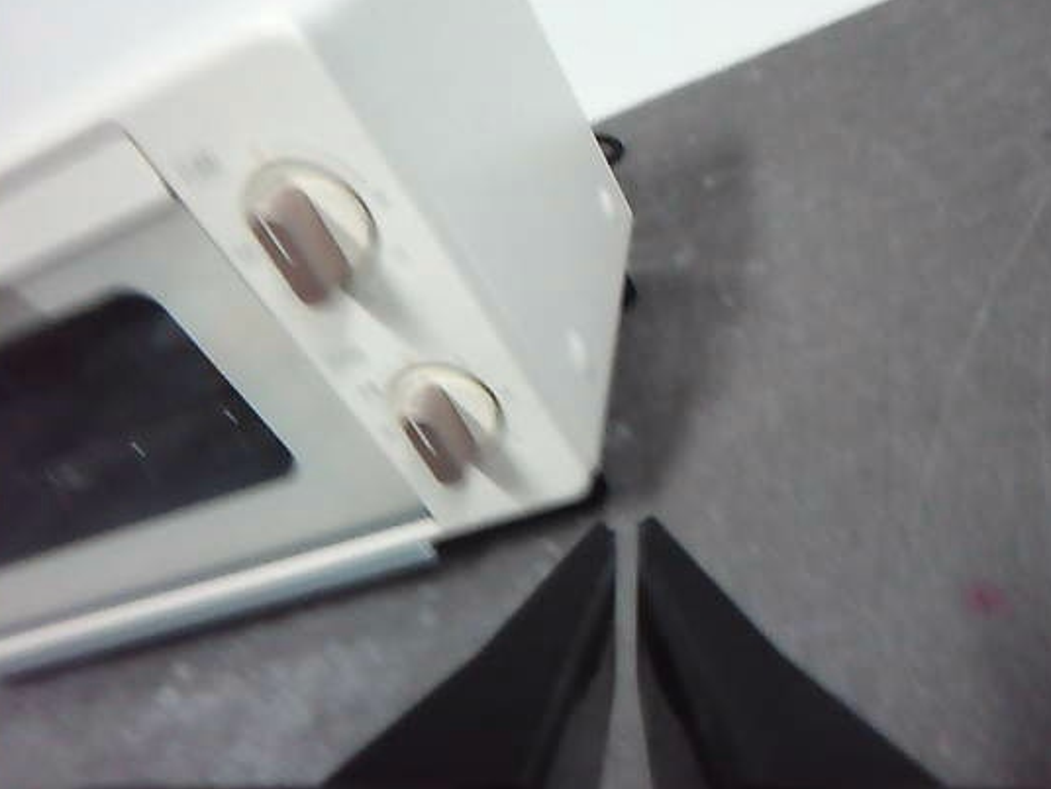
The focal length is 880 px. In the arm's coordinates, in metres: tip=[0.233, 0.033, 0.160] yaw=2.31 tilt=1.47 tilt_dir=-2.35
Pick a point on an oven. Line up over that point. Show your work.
Oven: pixel (332, 299)
Where the gripper would land: below the image
Gap right in the image ≈ -0.095 m
Gap up in the image ≈ 0.150 m
Image right, in the arm's axes = (cos(yaw), sin(yaw)) = (cos(2.31), sin(2.31)) = (-0.674, 0.739)
Image up, in the arm's axes = (-sin(yaw), cos(yaw)) = (-0.739, -0.674)
Move = gap right × image right + gap up × image up = -0.095 × (-0.674, 0.739) + 0.150 × (-0.739, -0.674) = (-0.047, -0.171) m
Target = tip + move = (0.233, 0.033) + (-0.047, -0.171) = (0.186, -0.138) m
Length of the move = √((-0.047)² + (-0.171)²) = 0.177 m
Lined up already (within 0.02 m)? 0.177 ≥ 0.02, so no
